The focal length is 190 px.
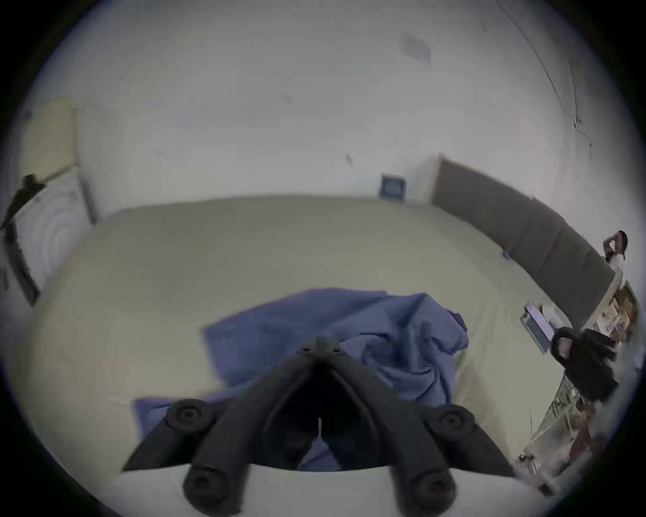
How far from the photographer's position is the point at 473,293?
0.394 metres

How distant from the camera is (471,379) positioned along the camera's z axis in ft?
0.685

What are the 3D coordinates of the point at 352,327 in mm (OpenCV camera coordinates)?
(40, 93, 248)

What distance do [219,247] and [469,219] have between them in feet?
3.635

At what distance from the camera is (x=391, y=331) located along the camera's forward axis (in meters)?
0.246

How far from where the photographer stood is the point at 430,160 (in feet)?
3.225

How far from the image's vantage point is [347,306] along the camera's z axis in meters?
0.312

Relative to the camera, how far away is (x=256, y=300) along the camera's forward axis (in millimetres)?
328

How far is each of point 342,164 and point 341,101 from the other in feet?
1.081

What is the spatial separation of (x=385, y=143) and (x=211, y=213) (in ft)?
3.037

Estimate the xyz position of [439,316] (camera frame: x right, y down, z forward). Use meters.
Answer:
(0.185, 0.091, 0.259)

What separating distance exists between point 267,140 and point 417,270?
81.1 cm

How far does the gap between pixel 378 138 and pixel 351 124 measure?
171mm

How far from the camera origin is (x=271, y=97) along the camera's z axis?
2.055 ft

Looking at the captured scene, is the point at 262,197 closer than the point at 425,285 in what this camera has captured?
No

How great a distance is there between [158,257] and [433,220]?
3.574 ft

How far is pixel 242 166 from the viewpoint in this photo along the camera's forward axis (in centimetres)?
77.9

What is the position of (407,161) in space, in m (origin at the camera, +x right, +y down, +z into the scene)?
(0.493, -0.576, 0.963)

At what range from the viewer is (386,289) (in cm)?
38.7

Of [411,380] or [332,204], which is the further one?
[332,204]

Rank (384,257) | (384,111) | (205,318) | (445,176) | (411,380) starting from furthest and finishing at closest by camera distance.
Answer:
(445,176) → (384,111) → (384,257) → (205,318) → (411,380)

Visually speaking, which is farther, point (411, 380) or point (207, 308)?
point (207, 308)

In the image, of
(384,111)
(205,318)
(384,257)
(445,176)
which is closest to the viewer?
(205,318)
